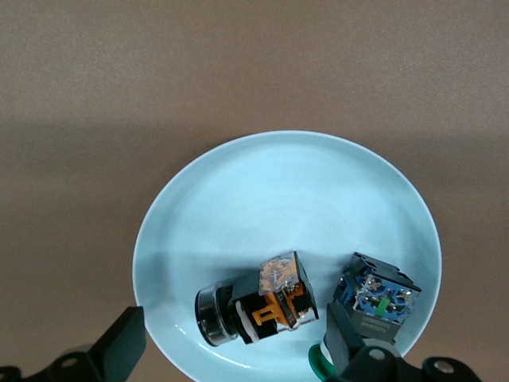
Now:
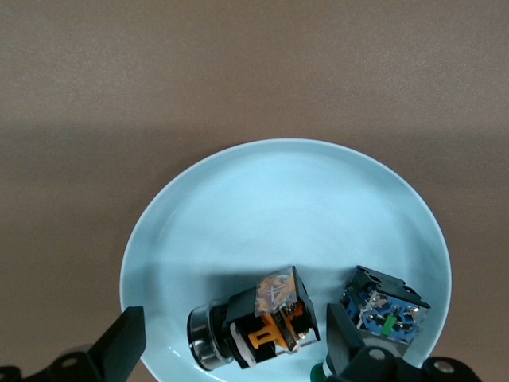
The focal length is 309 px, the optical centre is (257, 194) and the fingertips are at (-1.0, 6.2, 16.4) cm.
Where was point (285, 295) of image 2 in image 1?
[287, 277]
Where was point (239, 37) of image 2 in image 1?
[249, 34]
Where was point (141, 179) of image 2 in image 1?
[154, 167]
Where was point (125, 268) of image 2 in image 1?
[137, 255]
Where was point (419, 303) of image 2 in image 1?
[411, 287]
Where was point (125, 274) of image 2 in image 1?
[137, 261]
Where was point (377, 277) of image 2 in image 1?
[373, 262]
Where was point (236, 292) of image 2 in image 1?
[241, 275]
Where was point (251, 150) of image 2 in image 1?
[258, 141]
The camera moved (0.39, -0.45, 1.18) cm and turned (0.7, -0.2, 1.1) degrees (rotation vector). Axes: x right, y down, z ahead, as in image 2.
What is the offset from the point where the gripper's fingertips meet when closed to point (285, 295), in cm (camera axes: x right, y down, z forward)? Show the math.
Match in image 1: (287, 277)
Lens distortion: small
Corrected for the turn = (287, 277) rotated by (-0.7, 0.2, -1.1) degrees = (290, 280)
Disparity in y = 280 − 295 = -15 px
Pixels from centre = 280 − 194 = 86 px
Depth = (focal length × move down − pixels from centre × move ahead) / disparity = (309 × (-0.45) − 86 × 1.18) / (-15) = (-139.05 − 101.48) / (-15) = -240.53 / (-15) = 16.0 cm
Right of the camera = (x − centre x) × depth / focal length = (285 − 257) × 16.0 / 309 = 1.4 cm
Down from the camera = (y − centre y) × depth / focal length = (295 − 194) × 16.0 / 309 = 5.2 cm
Offset = (right, down, depth) − fingertips = (1.4, 5.2, 16.0) − (-1.0, 6.2, 16.4) = (2.4, -1.0, -0.4) cm
Between the fingers? maybe
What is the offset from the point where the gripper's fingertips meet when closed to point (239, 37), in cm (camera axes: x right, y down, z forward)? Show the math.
Match in image 1: (249, 34)
Lens distortion: small
Corrected for the turn = (249, 34) rotated by (-0.7, 0.2, -1.1) degrees = (247, 39)
Disparity in x = 247 − 239 = 8 px, too small to triangulate
Depth by eye ≈ 15.7 cm
Right of the camera = (x − centre x) × depth / focal length = (239 − 257) × 15.7 / 309 = -0.9 cm
Down from the camera = (y − centre y) × depth / focal length = (37 − 194) × 15.7 / 309 = -8.0 cm
Offset = (right, down, depth) − fingertips = (-0.9, -8.0, 15.7) − (-1.0, 6.2, 16.4) = (0.1, -14.2, -0.7) cm
Between the fingers? no
